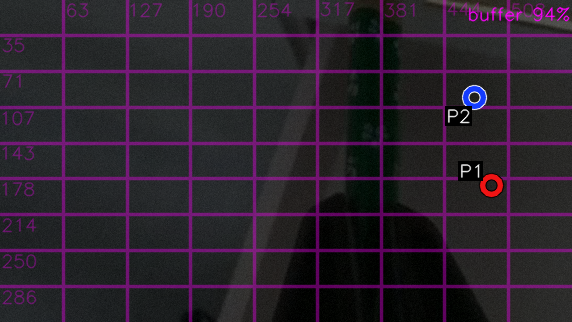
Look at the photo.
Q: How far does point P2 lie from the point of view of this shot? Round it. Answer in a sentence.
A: Its depth is about 64cm.
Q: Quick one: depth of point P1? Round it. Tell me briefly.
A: 61cm, roughly.
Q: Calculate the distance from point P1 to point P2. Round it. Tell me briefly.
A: ~9cm
